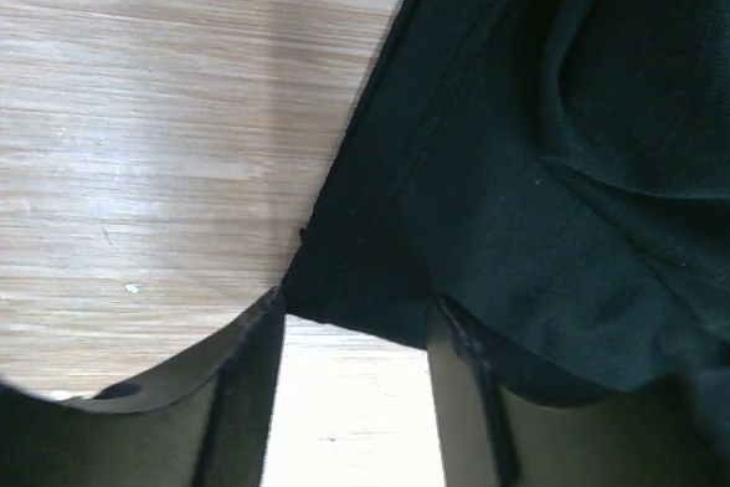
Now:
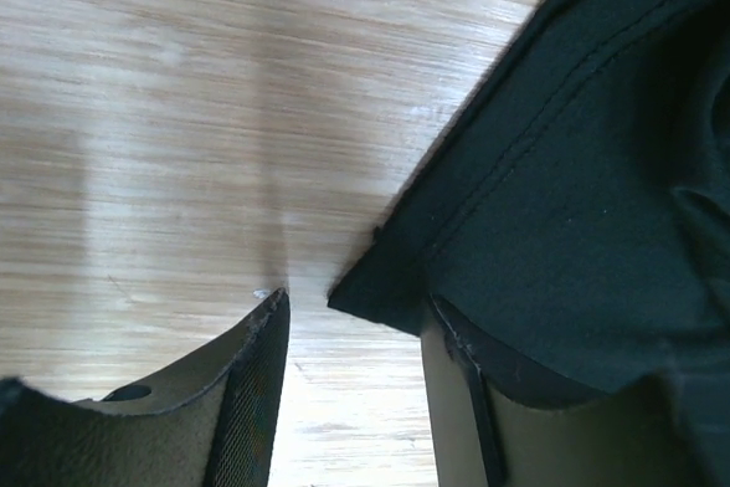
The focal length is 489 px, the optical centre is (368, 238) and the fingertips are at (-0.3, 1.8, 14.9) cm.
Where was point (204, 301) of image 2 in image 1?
[73, 297]
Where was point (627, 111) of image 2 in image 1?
[508, 80]
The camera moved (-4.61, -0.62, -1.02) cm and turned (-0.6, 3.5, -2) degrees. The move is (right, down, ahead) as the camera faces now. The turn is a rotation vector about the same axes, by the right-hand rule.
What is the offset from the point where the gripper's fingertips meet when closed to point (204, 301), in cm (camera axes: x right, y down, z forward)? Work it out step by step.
Same point in image 1: (73, 297)
Lens distortion: small
With the camera's turn undone = (73, 297) rotated by (0.6, -3.5, 2) degrees = (29, 283)
Parallax in x = 29 − 204 = -175 px
Pixels from centre = 29 − 368 = -339 px
Depth = (focal length × move right − pixels from centre × move ahead) ÷ parallax = (489 × (-4.61) − (-339) × (-1.02)) ÷ (-175) = (-2254.29 − 345.78) ÷ (-175) = -2600.07 ÷ (-175) = 14.9 cm
Right of the camera = (x − centre x) × depth ÷ focal length = (204 − 368) × 14.9 ÷ 489 = -5.0 cm
Down from the camera = (y − centre y) × depth ÷ focal length = (301 − 238) × 14.9 ÷ 489 = 1.9 cm
From the fingertips = (right, down, depth) − fingertips = (-5.0, 1.9, 14.9) − (-0.3, 1.8, 14.9) = (-4.7, 0.1, 0.0) cm
Between the fingers? maybe
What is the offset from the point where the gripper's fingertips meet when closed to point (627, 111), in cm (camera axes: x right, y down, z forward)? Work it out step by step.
Same point in image 1: (508, 80)
Lens distortion: small
With the camera's turn undone = (508, 80) rotated by (0.6, -3.5, 2) degrees = (482, 81)
Parallax in x = 482 − 627 = -145 px
Pixels from centre = 482 − 368 = 114 px
Depth = (focal length × move right − pixels from centre × move ahead) ÷ parallax = (489 × (-4.61) − 114 × (-1.02)) ÷ (-145) = (-2254.29 − (-116.28)) ÷ (-145) = -2138.01 ÷ (-145) = 14.7 cm
Right of the camera = (x − centre x) × depth ÷ focal length = (627 − 368) × 14.7 ÷ 489 = 7.8 cm
Down from the camera = (y − centre y) × depth ÷ focal length = (111 − 238) × 14.7 ÷ 489 = -3.8 cm
From the fingertips = (right, down, depth) − fingertips = (7.8, -3.8, 14.7) − (-0.3, 1.8, 14.9) = (8.1, -5.6, -0.2) cm
Between the fingers? no
